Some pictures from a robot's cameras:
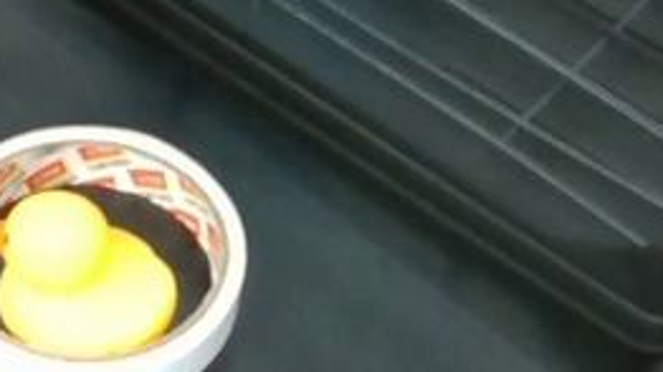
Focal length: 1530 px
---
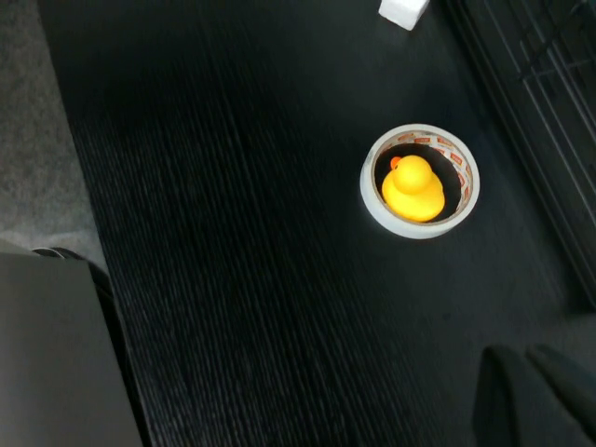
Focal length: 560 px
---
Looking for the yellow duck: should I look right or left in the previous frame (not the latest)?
Left
